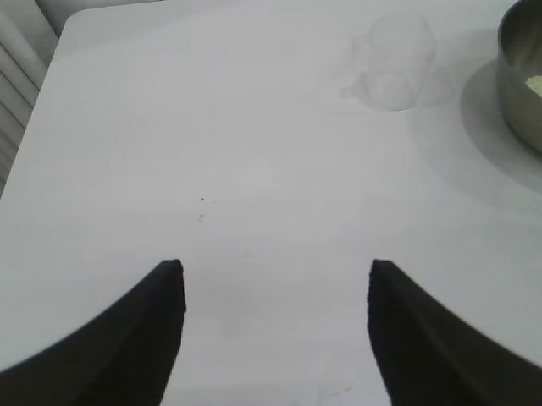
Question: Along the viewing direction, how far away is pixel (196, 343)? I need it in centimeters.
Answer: approx. 34.0 centimeters

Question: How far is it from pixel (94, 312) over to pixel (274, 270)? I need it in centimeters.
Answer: approx. 15.1 centimeters

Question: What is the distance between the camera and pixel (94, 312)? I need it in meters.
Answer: approx. 0.360 meters

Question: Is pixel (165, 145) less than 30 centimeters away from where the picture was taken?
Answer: no

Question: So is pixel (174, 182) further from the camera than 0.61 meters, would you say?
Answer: no

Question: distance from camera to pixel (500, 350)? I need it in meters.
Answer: approx. 0.079 meters

